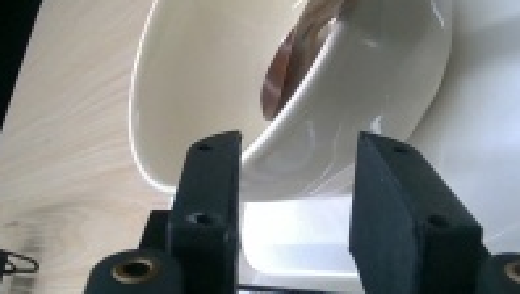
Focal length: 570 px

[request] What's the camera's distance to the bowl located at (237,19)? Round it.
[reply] Around 23 cm
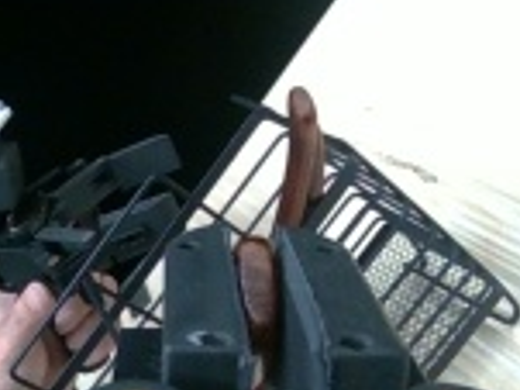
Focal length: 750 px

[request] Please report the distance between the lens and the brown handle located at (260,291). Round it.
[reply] Around 11 cm
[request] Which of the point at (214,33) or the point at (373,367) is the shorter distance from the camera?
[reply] The point at (373,367)
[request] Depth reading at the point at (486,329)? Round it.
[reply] Around 35 cm
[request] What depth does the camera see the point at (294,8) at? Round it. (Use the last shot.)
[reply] Around 116 cm
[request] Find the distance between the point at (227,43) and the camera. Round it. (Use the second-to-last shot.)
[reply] Around 23 cm
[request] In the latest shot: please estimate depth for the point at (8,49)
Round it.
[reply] Around 103 cm
